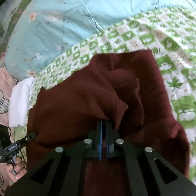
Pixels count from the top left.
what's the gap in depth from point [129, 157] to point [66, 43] Something like 29.9 centimeters.
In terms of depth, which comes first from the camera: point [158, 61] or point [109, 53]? Point [158, 61] is nearer the lens.
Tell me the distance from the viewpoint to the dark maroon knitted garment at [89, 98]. Close to 14.7 centimeters.
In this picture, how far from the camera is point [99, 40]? I'd estimate 27.8 centimeters.
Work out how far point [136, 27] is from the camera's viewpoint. I'd estimate 20.1 centimeters.
